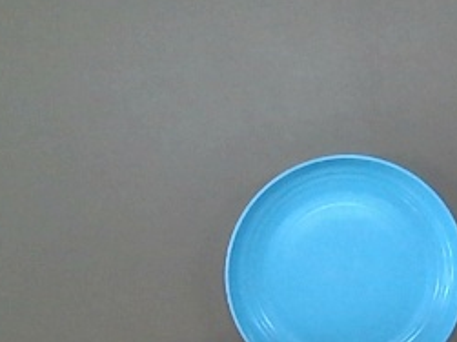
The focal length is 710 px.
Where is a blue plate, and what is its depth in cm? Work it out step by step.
Position in the image: (345, 262)
Opposite edges: (238, 328), (453, 221)
Size in pixels = sqrt((453 - 238)^2 + (328 - 221)^2) = 240 px
True size ≈ 19.6 cm
Depth = focal length * true size / size in pixels = 710 * 19.6 / 240 = 58.0 cm
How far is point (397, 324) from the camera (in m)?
0.596
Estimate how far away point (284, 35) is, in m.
0.582
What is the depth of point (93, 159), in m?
0.586
